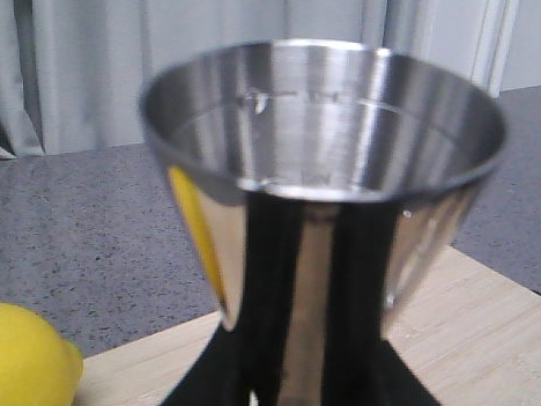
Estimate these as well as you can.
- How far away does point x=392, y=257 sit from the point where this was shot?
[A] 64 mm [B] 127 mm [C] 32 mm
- A
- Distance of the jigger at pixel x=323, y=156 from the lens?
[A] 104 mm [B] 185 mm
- A
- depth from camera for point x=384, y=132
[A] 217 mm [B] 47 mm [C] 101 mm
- C
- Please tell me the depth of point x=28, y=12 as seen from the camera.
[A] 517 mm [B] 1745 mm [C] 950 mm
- A
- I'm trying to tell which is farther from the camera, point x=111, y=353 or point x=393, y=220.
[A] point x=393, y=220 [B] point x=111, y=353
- B
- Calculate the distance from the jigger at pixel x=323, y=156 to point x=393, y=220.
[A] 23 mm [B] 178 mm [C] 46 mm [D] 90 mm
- C
